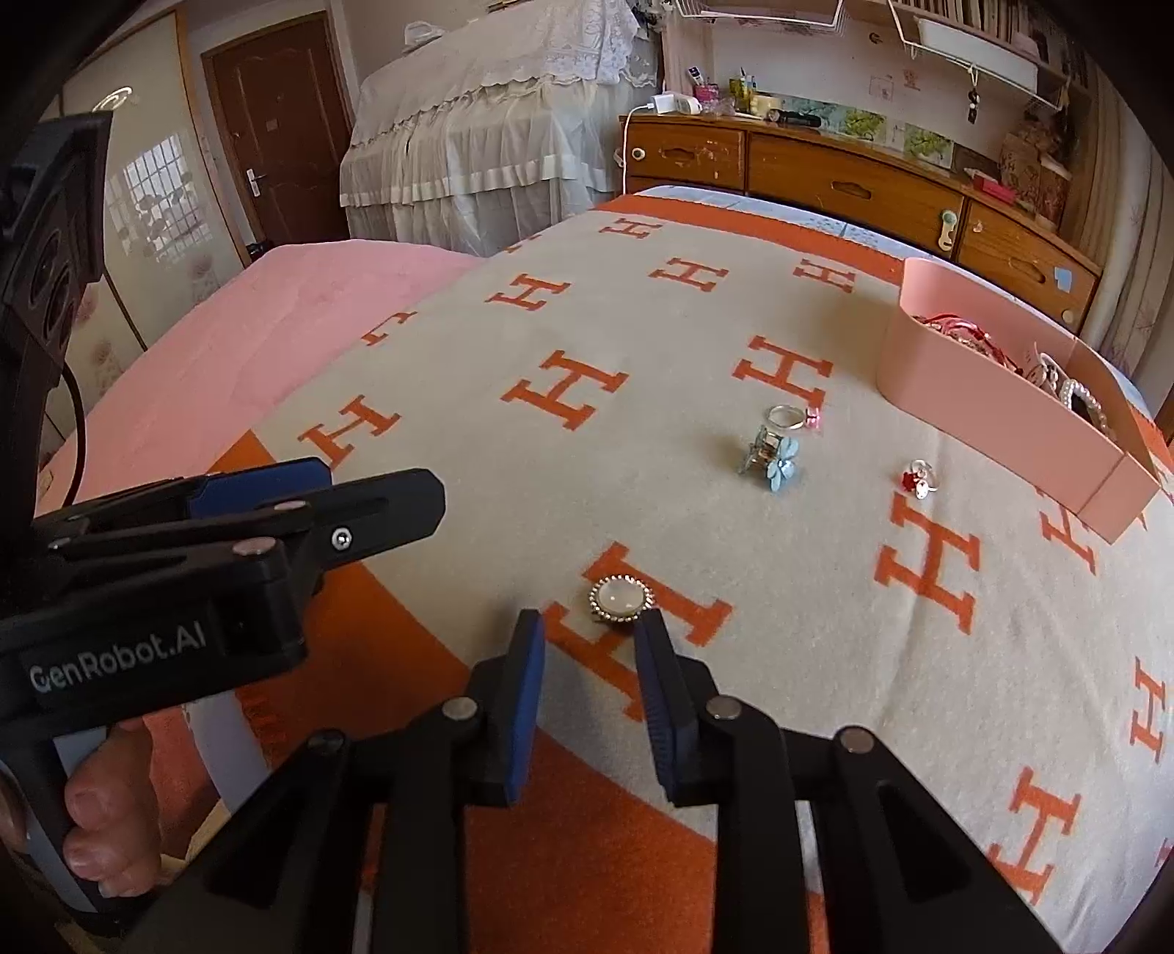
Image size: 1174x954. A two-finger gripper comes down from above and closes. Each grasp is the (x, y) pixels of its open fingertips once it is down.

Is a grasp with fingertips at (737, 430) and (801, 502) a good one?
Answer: Yes

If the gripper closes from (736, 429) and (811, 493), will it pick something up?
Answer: Yes

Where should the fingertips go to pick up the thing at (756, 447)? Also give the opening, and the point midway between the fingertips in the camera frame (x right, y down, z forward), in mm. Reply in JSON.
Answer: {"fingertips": [[718, 446], [818, 477]], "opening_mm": 40, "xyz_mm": [67, -17, 158]}

